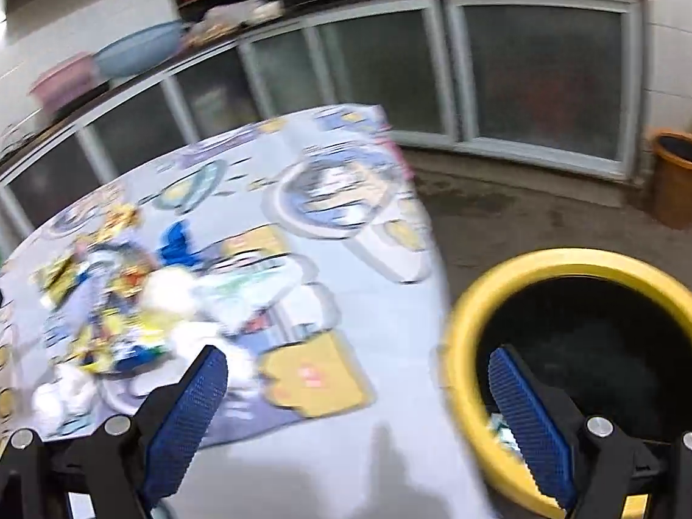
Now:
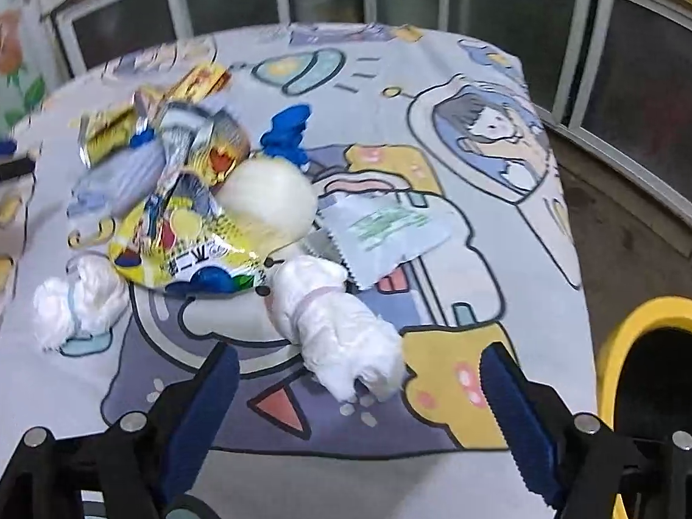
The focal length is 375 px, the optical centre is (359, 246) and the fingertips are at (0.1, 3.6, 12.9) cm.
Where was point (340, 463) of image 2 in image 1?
[228, 447]
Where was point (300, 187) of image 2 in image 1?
[188, 281]
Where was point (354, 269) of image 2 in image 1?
[227, 323]
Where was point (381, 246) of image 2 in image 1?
[240, 302]
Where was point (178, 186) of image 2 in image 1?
[106, 302]
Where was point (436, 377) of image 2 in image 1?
[287, 377]
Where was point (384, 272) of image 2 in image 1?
[245, 320]
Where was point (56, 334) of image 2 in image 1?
[54, 424]
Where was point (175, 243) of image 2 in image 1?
[110, 337]
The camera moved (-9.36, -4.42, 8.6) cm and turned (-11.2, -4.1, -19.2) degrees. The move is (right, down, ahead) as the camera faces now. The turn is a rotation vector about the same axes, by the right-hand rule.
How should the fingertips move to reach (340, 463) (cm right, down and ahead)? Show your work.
Match in image 1: (228, 447)
Lens distortion: large, but it mostly cancels out here
With the camera's turn undone = (228, 447) rotated by (11.2, 4.1, 19.2) degrees = (223, 315)
Disparity in y = 315 - 463 = -148 px
Pixels from centre = 315 - 246 = 69 px
Depth = (focal length * move down - pixels from centre * move ahead) / disparity = (375 * (-4.42) - 69 * 8.6) / (-148) = (-1657.5 - 593.4) / (-148) = -2250.9 / (-148) = 15.2 cm
Right of the camera ~ -0.9 cm
Down from the camera ~ 10.0 cm
Offset = (right, down, depth) - fingertips = (-0.9, 10.0, 15.2) - (0.1, 3.6, 12.9) = (-1.0, 6.4, 2.3) cm
Between the fingers? no
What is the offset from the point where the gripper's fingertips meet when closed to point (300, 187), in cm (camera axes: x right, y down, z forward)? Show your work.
Match in image 1: (188, 281)
Lens distortion: too large to triangulate
Estimated depth ~ 26.7 cm
Right of the camera = (x - centre x) * depth / focal length = (300 - 359) * 26.7 / 375 = -4.2 cm
Down from the camera = (y - centre y) * depth / focal length = (187 - 246) * 26.7 / 375 = -4.2 cm
Offset = (right, down, depth) - fingertips = (-4.2, -4.2, 26.7) - (0.1, 3.6, 12.9) = (-4.3, -7.8, 13.8) cm
Between the fingers? no
